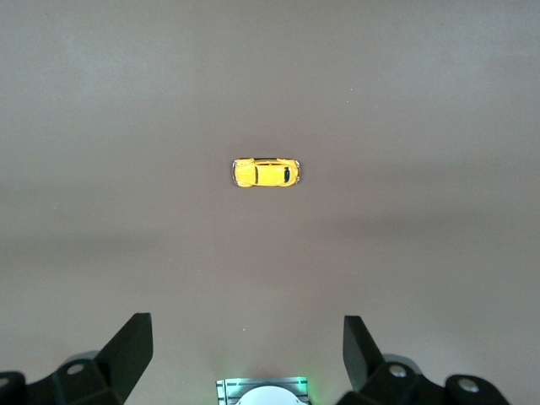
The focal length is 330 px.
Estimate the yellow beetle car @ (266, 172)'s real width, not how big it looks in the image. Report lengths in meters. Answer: roughly 0.046 m
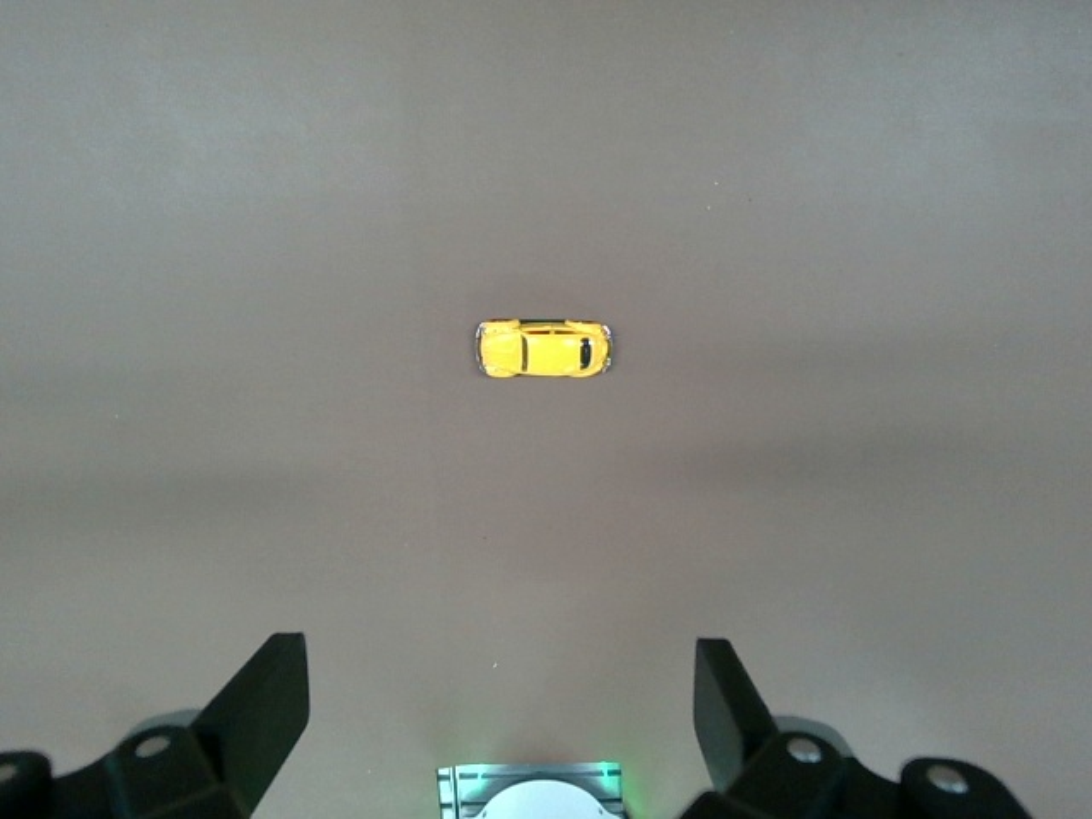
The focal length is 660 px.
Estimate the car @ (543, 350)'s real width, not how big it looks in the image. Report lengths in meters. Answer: roughly 0.046 m
